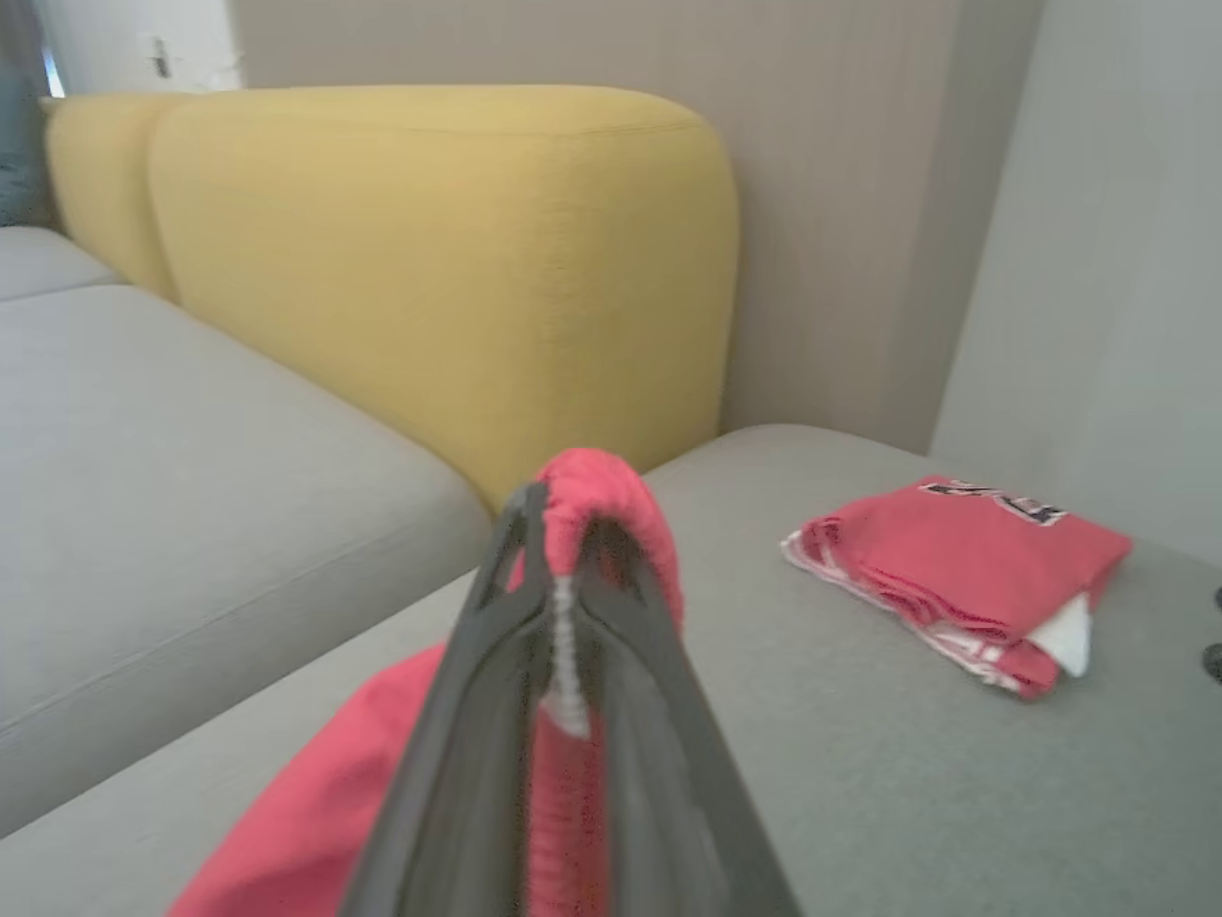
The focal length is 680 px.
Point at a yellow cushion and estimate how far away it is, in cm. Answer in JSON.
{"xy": [449, 242], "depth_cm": 65.5}
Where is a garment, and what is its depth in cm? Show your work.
Location: (982, 563)
Edges: (825, 516), (1089, 622)
Size in pixels = √((1089 - 825)² + (622 - 516)²) = 284 px
Actual size ≈ 17.0 cm
Depth = focal length · actual size / size in pixels = 680 · 17.0 / 284 = 40.7 cm
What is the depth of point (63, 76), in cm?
256.6
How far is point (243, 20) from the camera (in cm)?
145.6
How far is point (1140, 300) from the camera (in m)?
0.728
